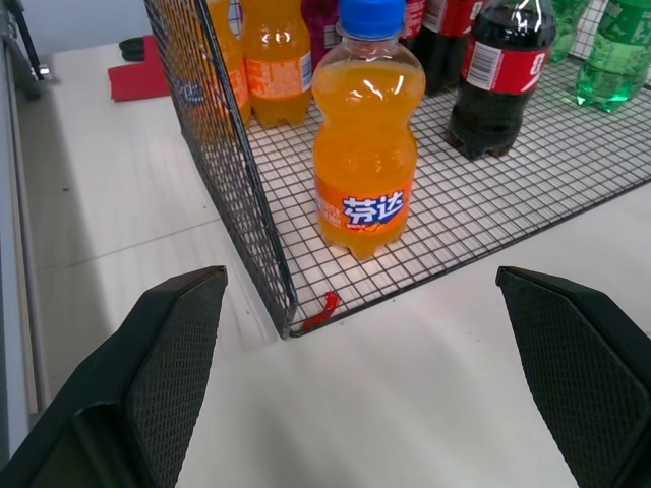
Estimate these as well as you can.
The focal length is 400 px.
Q1. Tell me: the bottle at (365, 153) or the point at (173, 388), which is nearer the camera? Answer in a sentence.
A1. The point at (173, 388) is nearer.

Q2. Quick one: depth of the point at (149, 222)? No need to be exact. Answer in a sentence.
A2. I'd estimate 312 mm.

Q3. Tell me the distance from the viewpoint to the point at (517, 316). No need to be exact. Tell me briefly.
A3. 95 mm, roughly.

Q4. How far from the point at (312, 376) is the bottle at (365, 153)? No need to be exact. Tell me briefly.
A4. Close to 129 mm.

Q5. what's the gap in depth from the point at (378, 247) to the point at (613, 149)
No need to be exact. Answer in a sentence.
A5. It's 85 mm deeper.

Q6. How far does the point at (60, 246) lie from the point of view of this shot? No need to be exact. Tell me briefly.
A6. 294 mm or so.

